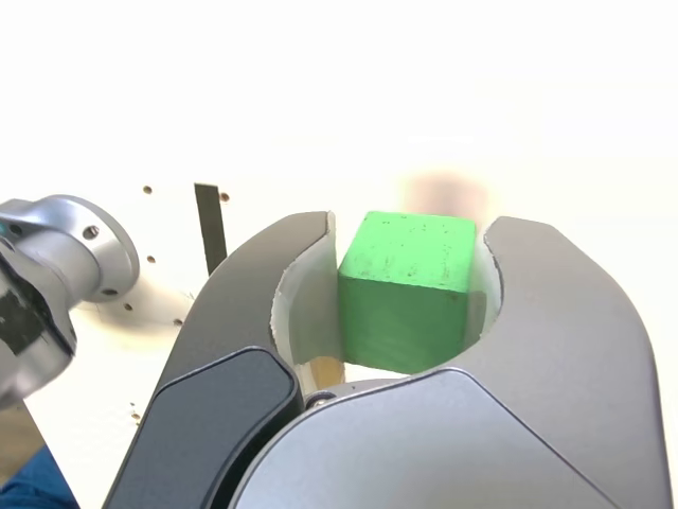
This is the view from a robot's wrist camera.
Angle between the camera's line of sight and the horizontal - 58 degrees
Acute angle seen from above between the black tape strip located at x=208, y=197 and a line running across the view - 88 degrees
